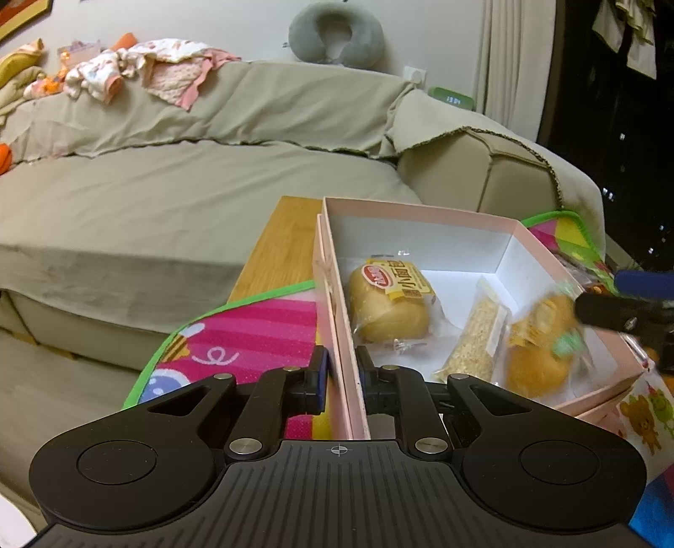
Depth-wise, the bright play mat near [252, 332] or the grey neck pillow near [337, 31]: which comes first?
The bright play mat
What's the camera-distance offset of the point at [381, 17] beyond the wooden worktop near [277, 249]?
About 53.3 cm
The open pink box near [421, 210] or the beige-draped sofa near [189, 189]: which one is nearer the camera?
The open pink box
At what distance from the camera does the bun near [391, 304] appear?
About 19.7 cm
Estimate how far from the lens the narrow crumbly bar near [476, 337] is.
About 20.3 cm
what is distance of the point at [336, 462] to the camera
About 5.6 cm
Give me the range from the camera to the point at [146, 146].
About 81.3 cm
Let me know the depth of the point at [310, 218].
About 37.6 cm
